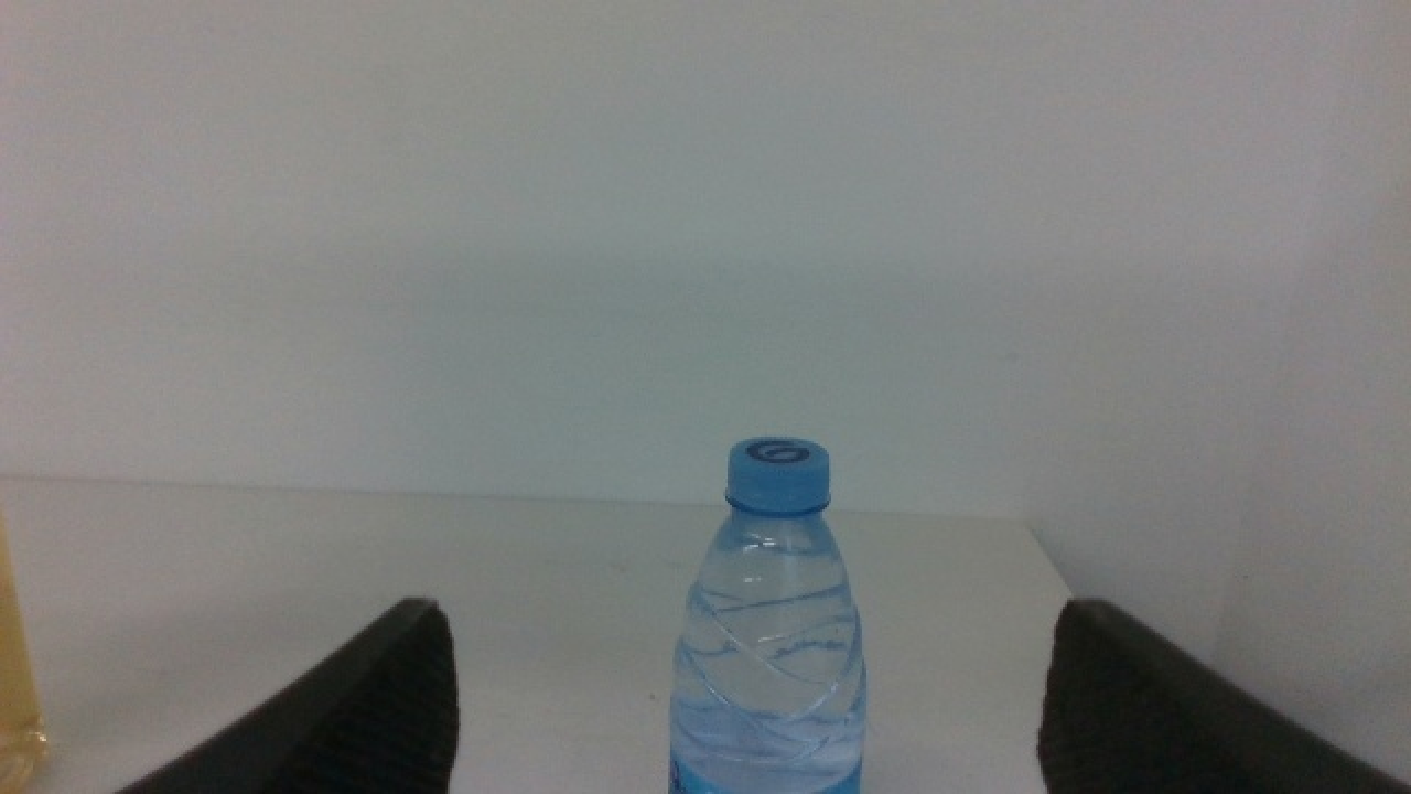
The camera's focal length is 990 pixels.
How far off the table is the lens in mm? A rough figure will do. About 268 millimetres.
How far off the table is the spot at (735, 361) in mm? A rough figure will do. About 103 millimetres.
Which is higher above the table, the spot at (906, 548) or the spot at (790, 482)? The spot at (790, 482).
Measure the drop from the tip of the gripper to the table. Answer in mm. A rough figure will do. About 201 millimetres.
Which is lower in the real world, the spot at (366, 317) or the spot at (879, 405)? The spot at (879, 405).
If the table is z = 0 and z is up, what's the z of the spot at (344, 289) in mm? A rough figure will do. About 140 millimetres.
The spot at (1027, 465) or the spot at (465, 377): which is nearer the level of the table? The spot at (1027, 465).
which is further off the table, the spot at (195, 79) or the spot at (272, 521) The spot at (195, 79).
